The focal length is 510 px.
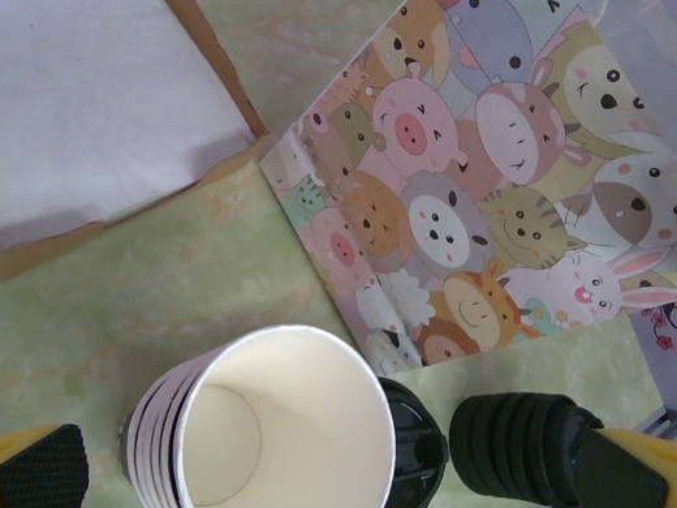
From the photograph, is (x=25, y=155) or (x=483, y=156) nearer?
(x=483, y=156)

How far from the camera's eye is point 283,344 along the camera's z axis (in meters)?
0.209

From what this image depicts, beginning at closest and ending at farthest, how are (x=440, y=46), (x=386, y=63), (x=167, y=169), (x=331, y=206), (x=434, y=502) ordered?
(x=440, y=46)
(x=386, y=63)
(x=167, y=169)
(x=331, y=206)
(x=434, y=502)

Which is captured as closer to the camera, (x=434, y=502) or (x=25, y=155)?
(x=25, y=155)

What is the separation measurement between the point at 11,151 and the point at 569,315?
1.148ft

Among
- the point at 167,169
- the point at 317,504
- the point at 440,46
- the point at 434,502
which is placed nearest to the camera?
the point at 317,504

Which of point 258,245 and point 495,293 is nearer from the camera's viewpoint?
point 495,293

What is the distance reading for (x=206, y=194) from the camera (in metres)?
0.409

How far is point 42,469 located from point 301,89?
1.506 feet

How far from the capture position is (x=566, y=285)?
283 millimetres

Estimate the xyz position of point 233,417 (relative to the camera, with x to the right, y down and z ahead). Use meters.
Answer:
(-0.057, 0.090, 0.277)

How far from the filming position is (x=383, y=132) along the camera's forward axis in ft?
1.088

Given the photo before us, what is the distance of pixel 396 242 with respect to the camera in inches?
14.26

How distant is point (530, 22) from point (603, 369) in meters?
0.509

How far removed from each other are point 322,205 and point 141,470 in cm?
24.1

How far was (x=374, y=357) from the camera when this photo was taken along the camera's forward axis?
427 mm

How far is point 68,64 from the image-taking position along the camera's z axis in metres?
0.349

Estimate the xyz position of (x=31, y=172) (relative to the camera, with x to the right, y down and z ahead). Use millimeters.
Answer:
(-194, -51, 316)

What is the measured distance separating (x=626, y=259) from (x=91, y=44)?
37.1cm

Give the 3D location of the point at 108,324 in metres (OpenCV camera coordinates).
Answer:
(-0.156, 0.048, 0.341)

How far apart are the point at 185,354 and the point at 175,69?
8.57 inches

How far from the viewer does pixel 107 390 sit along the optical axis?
1.079 feet

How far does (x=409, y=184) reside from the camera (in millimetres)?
333
